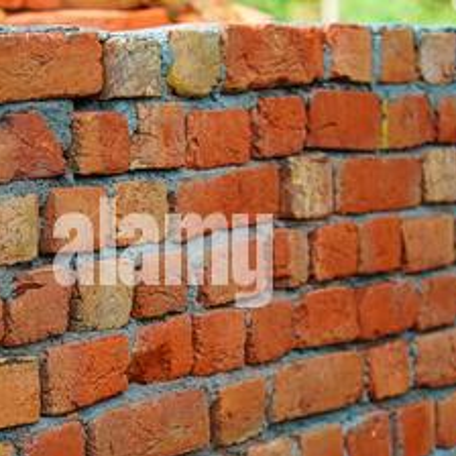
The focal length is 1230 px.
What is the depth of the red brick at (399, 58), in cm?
248.6
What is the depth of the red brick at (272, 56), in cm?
225.0
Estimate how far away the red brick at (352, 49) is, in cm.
239.3
